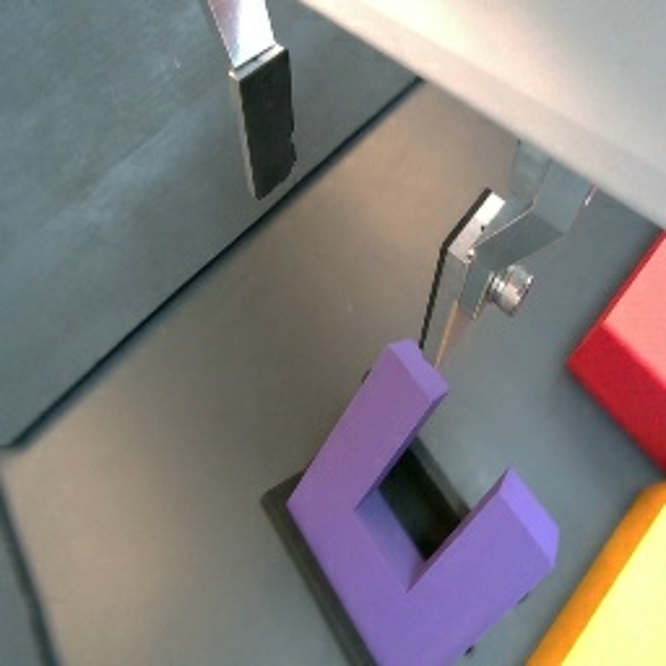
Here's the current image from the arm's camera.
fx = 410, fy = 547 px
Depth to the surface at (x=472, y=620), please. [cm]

approximately 18.5 cm

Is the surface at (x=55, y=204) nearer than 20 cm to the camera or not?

no

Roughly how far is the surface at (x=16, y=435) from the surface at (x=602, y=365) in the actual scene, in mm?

approximately 403 mm

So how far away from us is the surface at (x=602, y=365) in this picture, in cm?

approximately 25.8 cm

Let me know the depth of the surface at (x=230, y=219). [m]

approximately 0.328 m

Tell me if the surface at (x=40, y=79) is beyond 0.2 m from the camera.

yes

